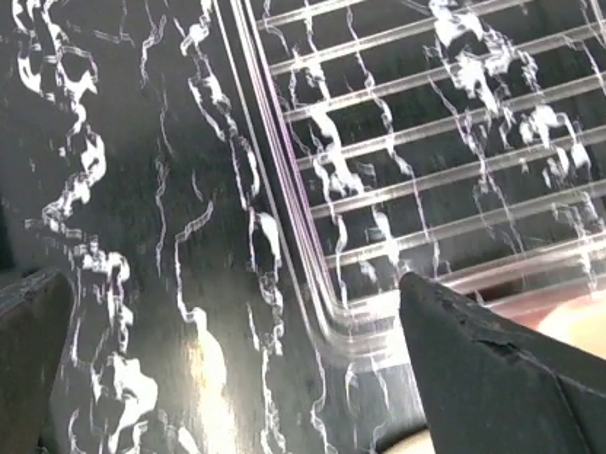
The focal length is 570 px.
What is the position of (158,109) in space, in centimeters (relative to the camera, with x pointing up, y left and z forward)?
(7.7, 9.5, 36.2)

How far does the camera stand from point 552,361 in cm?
9.2

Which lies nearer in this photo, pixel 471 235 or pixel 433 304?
pixel 433 304

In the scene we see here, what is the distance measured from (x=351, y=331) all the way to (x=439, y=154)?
12.2 cm

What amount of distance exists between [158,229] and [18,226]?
9.5cm

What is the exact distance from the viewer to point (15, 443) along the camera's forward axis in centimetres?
10.8

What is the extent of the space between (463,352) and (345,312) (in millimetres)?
247

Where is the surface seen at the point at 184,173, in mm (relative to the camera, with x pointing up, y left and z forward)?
(34, 77, 360)

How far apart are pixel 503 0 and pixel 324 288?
0.21m

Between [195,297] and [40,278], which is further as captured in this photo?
[195,297]

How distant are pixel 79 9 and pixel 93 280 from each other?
0.18 meters

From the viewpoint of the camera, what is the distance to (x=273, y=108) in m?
0.36

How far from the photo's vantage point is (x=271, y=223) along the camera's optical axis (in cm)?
36.0

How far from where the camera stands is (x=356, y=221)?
0.36 m

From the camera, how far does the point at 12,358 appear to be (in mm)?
105

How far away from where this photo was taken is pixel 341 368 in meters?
0.36

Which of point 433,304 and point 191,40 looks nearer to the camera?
point 433,304

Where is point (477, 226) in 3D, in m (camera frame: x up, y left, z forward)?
(0.001, -0.106, 0.361)

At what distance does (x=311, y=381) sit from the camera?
0.35 m

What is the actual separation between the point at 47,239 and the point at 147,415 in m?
0.13

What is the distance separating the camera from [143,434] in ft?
1.16
